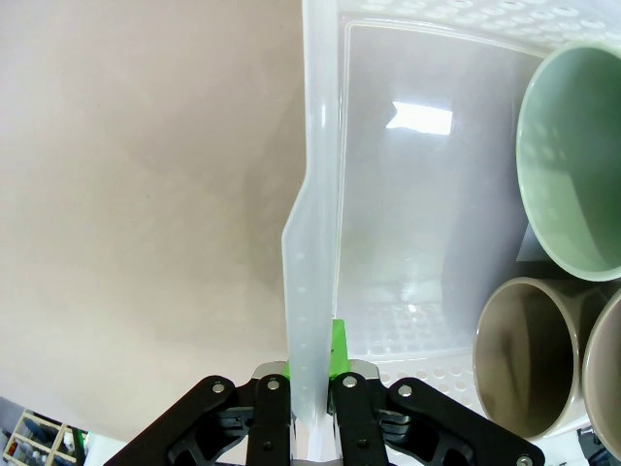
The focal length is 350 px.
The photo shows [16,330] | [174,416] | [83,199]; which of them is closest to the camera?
[174,416]

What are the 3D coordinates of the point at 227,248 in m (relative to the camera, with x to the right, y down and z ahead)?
(-0.041, 0.005, 0.173)

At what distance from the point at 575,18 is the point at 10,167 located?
308 millimetres

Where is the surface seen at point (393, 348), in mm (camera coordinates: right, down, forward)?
(54, 71, 216)

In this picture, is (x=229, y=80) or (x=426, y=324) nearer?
(x=229, y=80)

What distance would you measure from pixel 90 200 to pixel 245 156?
0.293ft

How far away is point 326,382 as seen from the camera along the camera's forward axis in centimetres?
10.6

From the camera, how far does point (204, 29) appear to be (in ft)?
0.393

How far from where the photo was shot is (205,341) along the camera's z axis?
0.210 m

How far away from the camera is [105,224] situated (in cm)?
16.7

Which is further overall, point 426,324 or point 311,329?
point 426,324

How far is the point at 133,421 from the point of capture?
0.280 metres

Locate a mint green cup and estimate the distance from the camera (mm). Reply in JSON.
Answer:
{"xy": [572, 164], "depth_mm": 140}

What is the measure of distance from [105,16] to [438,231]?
0.192 metres

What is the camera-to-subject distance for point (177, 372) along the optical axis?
229mm

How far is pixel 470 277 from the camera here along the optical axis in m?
0.189

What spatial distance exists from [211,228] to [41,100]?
0.375ft

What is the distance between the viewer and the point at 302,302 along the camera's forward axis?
95mm
